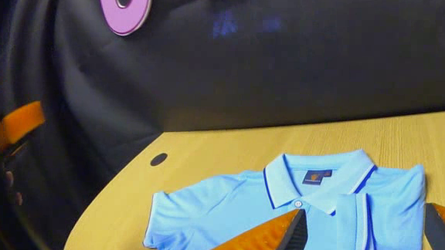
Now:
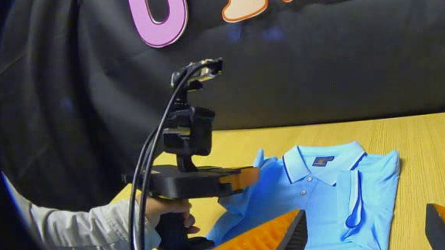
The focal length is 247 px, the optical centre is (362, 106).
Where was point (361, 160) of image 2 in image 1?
[370, 177]
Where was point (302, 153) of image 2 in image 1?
[289, 165]
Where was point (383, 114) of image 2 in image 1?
[395, 111]
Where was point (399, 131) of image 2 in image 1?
[418, 134]
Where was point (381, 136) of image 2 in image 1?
[394, 142]
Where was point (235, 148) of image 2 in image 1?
[208, 155]
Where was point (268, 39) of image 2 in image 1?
[246, 16]
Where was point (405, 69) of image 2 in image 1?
[425, 52]
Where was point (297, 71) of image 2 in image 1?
[283, 56]
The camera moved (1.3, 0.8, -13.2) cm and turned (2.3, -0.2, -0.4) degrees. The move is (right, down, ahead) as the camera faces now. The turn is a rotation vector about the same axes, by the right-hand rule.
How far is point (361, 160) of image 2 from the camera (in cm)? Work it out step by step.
Match in image 1: (370, 177)
Lens distortion: too large to triangulate
Estimated depth ≈ 45.3 cm
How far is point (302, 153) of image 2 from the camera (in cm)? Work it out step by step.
Match in image 1: (289, 165)
Lens distortion: too large to triangulate
Estimated depth ≈ 49.4 cm
